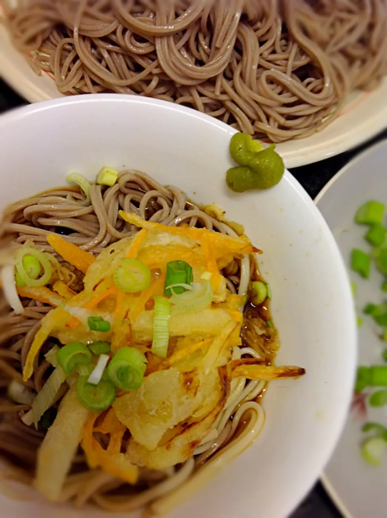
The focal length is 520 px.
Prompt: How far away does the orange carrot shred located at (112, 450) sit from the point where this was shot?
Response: ~18.7 cm

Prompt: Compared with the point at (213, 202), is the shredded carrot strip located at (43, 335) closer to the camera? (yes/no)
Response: yes

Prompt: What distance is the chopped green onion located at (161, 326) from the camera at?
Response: ~19.0 cm

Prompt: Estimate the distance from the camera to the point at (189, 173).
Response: ~22.9 cm

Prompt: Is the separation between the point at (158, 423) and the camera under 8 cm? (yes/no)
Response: no

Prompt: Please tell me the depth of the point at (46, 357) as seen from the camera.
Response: ~20.4 cm

